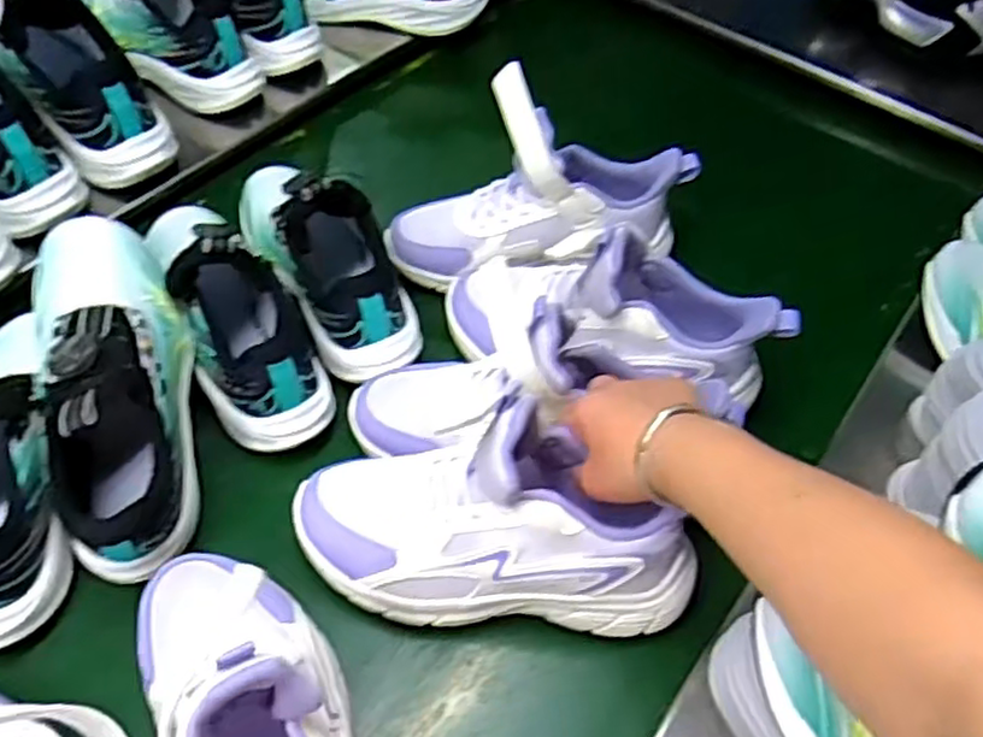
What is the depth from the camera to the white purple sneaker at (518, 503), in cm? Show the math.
Edges: (291, 511), (687, 535)
Actual span across the line of sight: about 22.8 cm
Span in the image = sqrt((687 - 291)^2 + (535 - 511)^2) = 397 px
Focal length: about 810 px
Depth = focal length * actual span / span in the image = 810 * 22.8 / 397 = 46.5 cm
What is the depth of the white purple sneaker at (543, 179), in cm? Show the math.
Edges: (494, 77), (693, 179)
Actual span across the line of sight: about 17.2 cm
Span in the image = sqrt((693 - 494)^2 + (179 - 77)^2) = 224 px
Depth = focal length * actual span / span in the image = 810 * 17.2 / 224 = 62.2 cm
